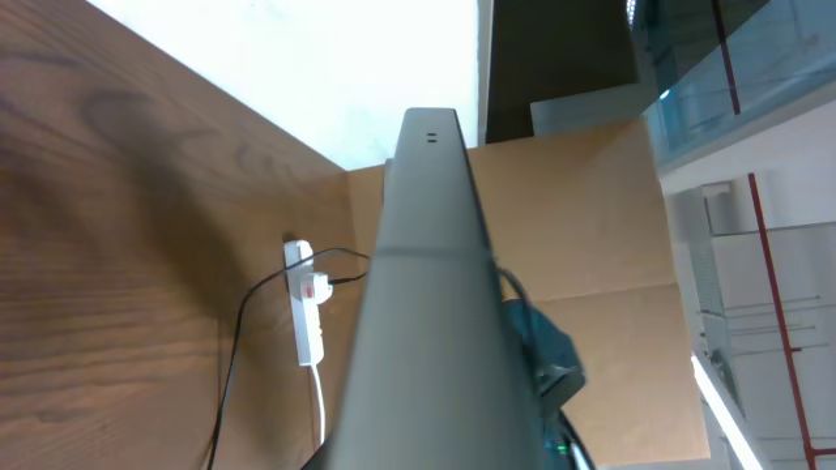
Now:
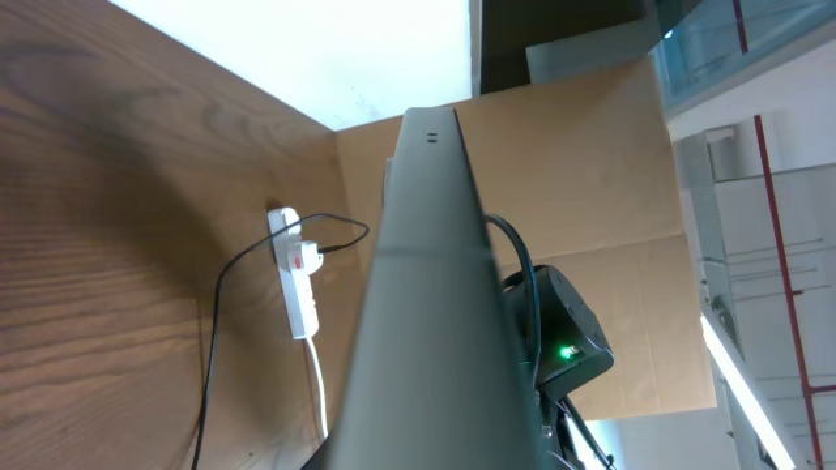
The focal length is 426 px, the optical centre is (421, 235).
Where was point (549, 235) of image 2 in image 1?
[546, 279]
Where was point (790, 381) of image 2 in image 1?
[792, 442]
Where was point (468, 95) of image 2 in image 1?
[474, 144]
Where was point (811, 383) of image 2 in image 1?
[814, 445]
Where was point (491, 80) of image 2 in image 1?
[497, 131]
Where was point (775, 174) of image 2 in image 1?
[770, 230]
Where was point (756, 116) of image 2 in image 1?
[750, 174]
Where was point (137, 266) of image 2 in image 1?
[172, 286]
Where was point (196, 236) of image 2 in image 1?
[222, 262]
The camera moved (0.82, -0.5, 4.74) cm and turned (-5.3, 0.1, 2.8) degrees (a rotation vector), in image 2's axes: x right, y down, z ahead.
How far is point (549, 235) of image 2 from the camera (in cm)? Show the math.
In image 1: (546, 279)
Lens distortion: small
With the camera's turn undone = (546, 279) rotated by (5.3, -0.1, -2.8) degrees = (546, 233)
Parallax in x = 546 - 549 = -3 px, too small to triangulate
Depth ≈ 99.6 cm
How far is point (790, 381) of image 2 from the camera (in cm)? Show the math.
In image 1: (792, 442)
Lens distortion: small
With the camera's turn undone = (792, 442) rotated by (5.3, -0.1, -2.8) degrees = (785, 378)
Parallax in x = 785 - 790 = -5 px, too small to triangulate
Depth ≈ 285.0 cm
